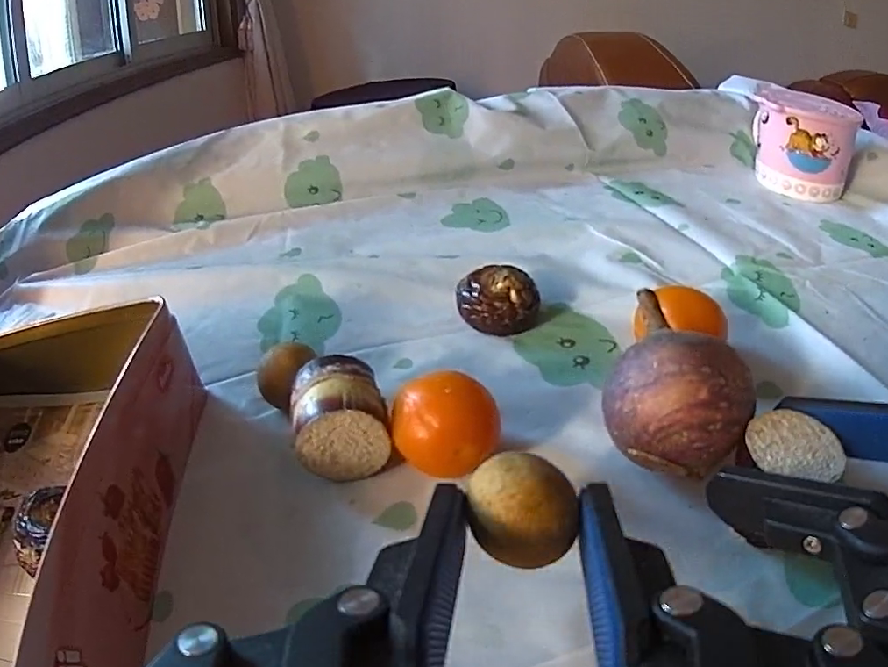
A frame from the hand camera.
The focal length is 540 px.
**Question:** Should a rope on the pink cartoon cup be pulled rightwards to centre it in the frame?
**Answer:** no

**Question:** Which way would you flick the pink cartoon cup, left or right from the camera's view, to widen its gap to the orange fruit seen at (446, 427)?
**Answer:** right

**Question:** If this scene were split into depth-ordered layers for compositing, would the layer for the orange fruit seen at (446, 427) sit above the layer for the pink cartoon cup?
**Answer:** yes

**Question:** Taking the top-left corner as the origin, which would have the maximum y pixel coordinate, the pink cartoon cup or the orange fruit seen at (446, 427)?
**Answer:** the orange fruit

**Question:** If the picture were flipped upside down, would the pink cartoon cup be above the orange fruit seen at (446, 427)?
**Answer:** no

